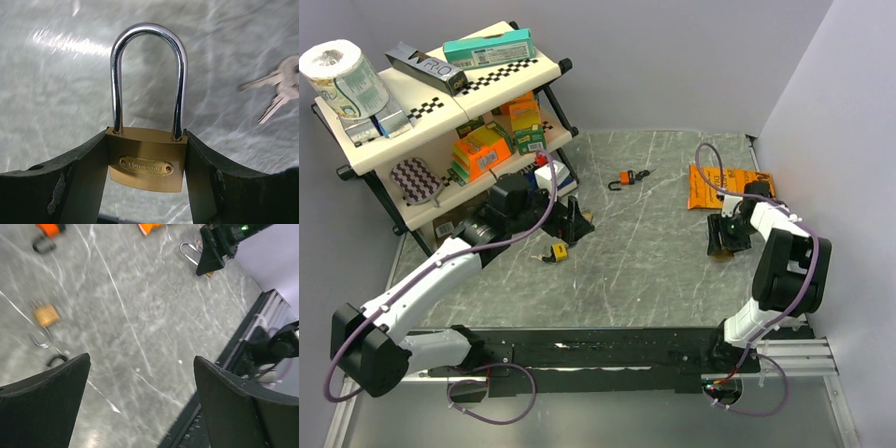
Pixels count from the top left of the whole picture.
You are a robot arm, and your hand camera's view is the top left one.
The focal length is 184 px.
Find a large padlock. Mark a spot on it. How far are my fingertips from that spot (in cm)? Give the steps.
Where the fingertips would meet: at (146, 133), depth ≈ 14.9 cm
Large padlock: at (145, 163), depth ≈ 12.0 cm
Ahead = object depth - fingertip depth = 12.0 - 14.9 = -2.9 cm
Right of the fingertips ≈ 0.0 cm
Down from the fingertips ≈ 1.6 cm
Distance = √(ahead² + right² + down²) = √((-2.9)² + 0.0² + 1.6²) = 3.3 cm
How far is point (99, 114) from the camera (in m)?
0.175
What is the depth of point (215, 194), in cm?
6.3
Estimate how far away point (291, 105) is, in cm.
14.0
